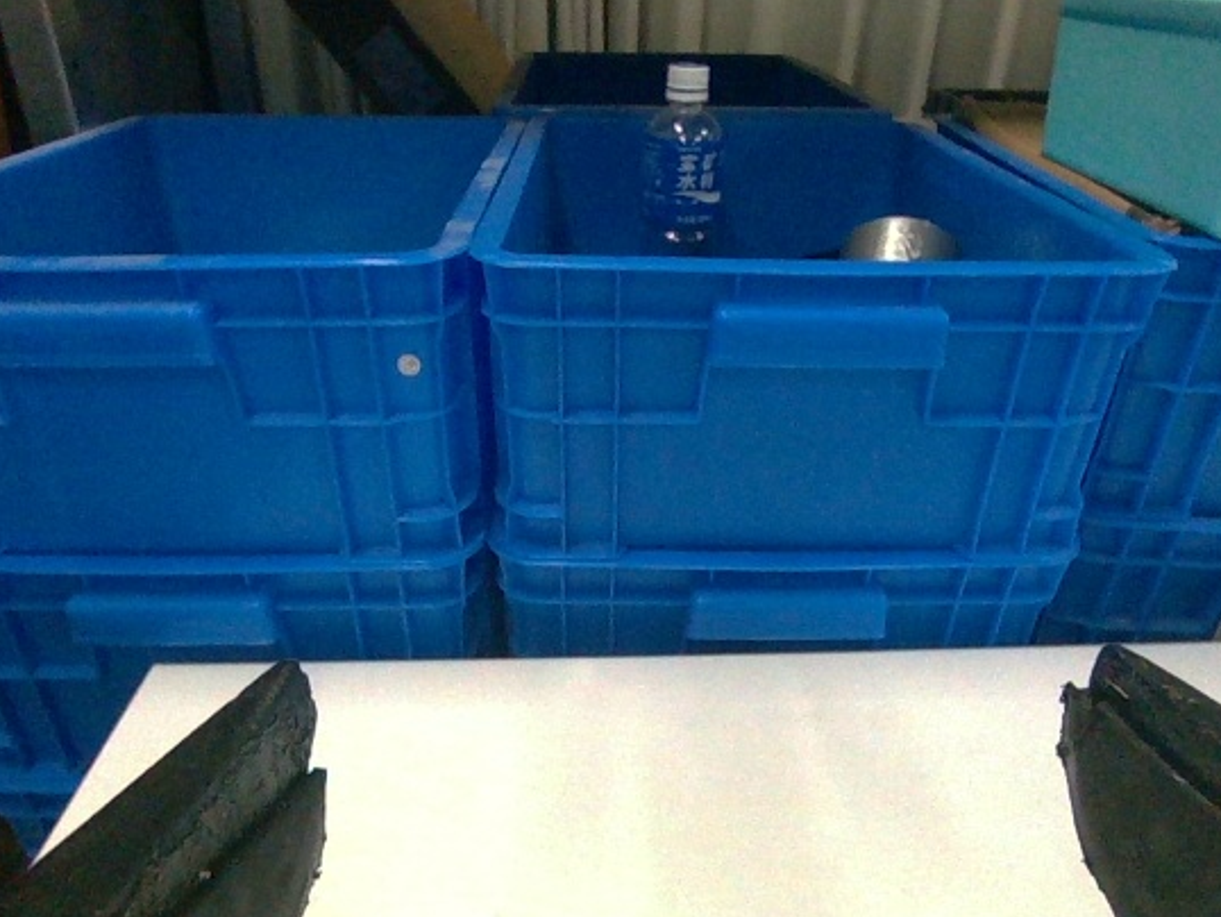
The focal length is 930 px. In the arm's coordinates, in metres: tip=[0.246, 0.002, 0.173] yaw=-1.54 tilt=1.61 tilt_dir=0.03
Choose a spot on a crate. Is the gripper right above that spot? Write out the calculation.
Crate: at (747, 398)
Going straight down, the gripper lands: below the picture
Error right in the picture ~ 0.054 m
Error up in the picture ~ 0.324 m
Picture right, in the arm's axes = (cos(yaw), sin(yaw)) = (cos(-1.54), sin(-1.54)) = (0.031, -1.000)
Picture up, in the arm's axes = (-sin(yaw), cos(yaw)) = (1.000, 0.031)
Move = error right * picture right + error up * picture up = 0.054 * (0.031, -1.000) + 0.324 * (1.000, 0.031) = (0.326, -0.044) m
Target = tip + move = (0.246, 0.002) + (0.326, -0.044) = (0.572, -0.042) m
Length of the move = sqrt(0.326**2 + (-0.044)**2) = 0.329 m
Lined up (within 0.02 m)? 0.329 >= 0.02, so no
